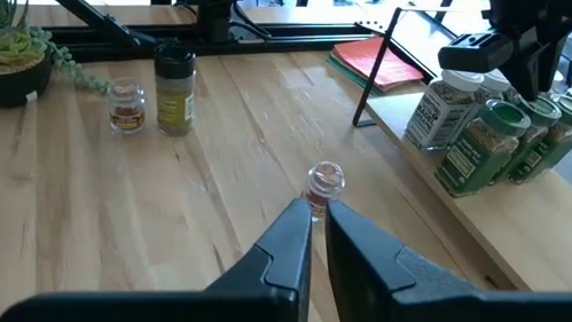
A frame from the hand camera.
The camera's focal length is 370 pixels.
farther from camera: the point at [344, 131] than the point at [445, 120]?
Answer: Yes.
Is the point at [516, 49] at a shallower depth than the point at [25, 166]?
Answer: Yes.
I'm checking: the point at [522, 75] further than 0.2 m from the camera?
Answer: Yes.
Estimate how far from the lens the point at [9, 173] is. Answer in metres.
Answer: 0.379 m.
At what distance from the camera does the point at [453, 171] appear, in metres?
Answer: 0.419 m.
